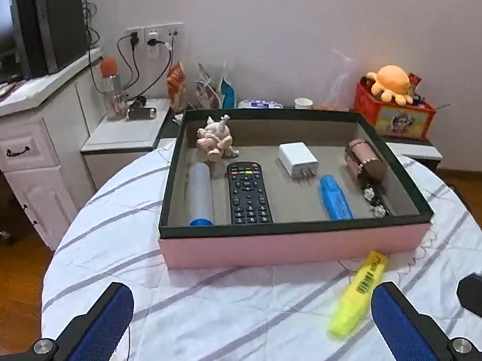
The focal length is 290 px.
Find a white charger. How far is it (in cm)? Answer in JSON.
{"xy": [294, 156], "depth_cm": 37.9}
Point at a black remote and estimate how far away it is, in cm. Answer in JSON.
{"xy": [250, 207], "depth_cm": 31.3}
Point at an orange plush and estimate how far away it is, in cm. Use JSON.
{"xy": [390, 80], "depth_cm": 98.4}
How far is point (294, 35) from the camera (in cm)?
103.4
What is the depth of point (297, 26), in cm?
100.6
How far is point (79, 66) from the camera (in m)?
0.853
